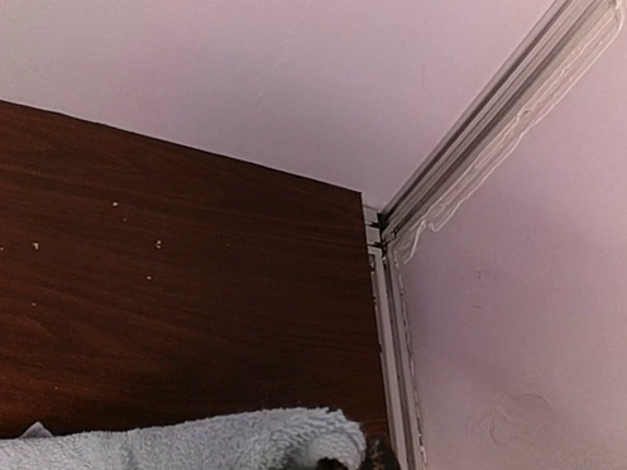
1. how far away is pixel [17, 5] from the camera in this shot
~0.297 m
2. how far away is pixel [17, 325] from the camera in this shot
~0.276 m
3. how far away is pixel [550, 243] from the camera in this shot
~0.317 m
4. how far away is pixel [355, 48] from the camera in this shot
~0.362 m
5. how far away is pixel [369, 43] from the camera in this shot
~0.357 m
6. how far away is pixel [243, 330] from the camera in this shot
~0.358 m
